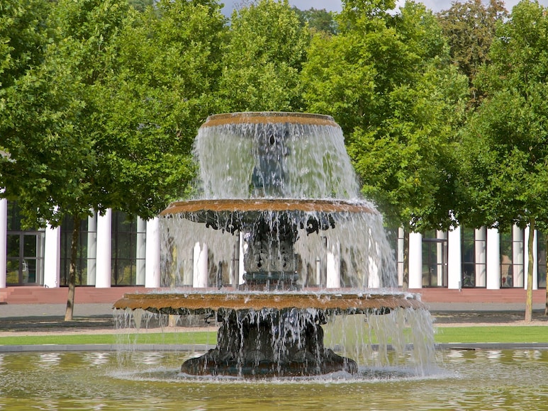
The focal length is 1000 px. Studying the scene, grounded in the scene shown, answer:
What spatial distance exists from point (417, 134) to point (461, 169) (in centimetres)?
464

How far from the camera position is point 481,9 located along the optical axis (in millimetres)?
64661

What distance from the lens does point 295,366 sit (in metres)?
15.1

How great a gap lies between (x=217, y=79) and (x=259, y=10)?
1156 centimetres

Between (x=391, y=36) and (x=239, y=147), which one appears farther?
(x=391, y=36)

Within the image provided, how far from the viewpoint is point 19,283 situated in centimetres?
5586

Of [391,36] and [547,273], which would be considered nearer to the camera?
[391,36]

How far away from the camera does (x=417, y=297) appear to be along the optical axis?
50.5ft

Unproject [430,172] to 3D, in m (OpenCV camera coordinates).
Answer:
(5.17, -1.09, 32.85)

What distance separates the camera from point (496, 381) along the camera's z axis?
14.3m

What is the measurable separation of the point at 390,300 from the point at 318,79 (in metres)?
18.3

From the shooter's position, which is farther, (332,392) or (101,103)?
(101,103)

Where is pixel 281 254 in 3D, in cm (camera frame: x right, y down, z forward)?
(11, 77, 1571)

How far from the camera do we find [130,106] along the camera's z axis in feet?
102

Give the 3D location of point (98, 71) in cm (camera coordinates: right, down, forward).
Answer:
(-594, -454, 3402)

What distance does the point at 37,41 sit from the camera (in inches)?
1086

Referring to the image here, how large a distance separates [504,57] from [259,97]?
9.21 meters

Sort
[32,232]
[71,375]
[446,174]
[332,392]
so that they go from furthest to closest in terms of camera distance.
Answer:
[32,232], [446,174], [71,375], [332,392]

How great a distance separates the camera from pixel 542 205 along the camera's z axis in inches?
1315

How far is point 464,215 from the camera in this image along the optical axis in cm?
3710

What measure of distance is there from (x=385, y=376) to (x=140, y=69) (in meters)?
19.8

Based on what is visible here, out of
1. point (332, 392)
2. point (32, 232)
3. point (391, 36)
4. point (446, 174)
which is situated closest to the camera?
point (332, 392)

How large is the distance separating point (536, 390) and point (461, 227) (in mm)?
49438
